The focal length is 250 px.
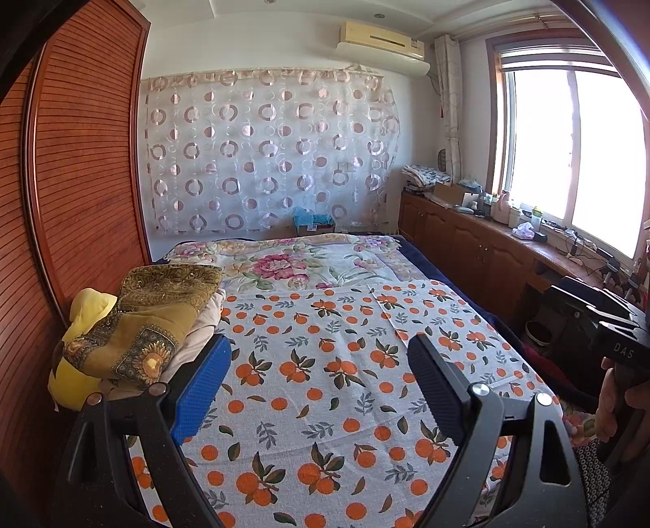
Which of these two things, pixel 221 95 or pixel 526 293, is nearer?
pixel 526 293

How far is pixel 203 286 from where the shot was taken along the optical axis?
0.42 meters

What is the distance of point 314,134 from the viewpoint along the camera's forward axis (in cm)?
187.5

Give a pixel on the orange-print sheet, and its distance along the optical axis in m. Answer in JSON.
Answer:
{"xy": [325, 386], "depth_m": 0.312}

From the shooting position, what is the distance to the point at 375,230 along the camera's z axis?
236.4 centimetres

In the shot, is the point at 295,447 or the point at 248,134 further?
the point at 248,134

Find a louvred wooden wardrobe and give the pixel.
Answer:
[81, 171]

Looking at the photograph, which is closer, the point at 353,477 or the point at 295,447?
the point at 353,477

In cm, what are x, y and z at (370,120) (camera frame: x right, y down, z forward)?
(45.4, -134.6, 188.6)

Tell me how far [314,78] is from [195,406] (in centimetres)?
228.8

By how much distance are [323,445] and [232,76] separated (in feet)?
7.51

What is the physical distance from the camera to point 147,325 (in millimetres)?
289

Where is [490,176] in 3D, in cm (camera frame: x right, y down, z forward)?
(140.3, -79.6, 158.3)

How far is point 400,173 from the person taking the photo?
85.34 inches

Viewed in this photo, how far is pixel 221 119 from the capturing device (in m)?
1.64

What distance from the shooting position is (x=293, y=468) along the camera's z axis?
20.6 cm

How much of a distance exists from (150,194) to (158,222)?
0.27 meters

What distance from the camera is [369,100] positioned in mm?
1794

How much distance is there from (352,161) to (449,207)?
916mm
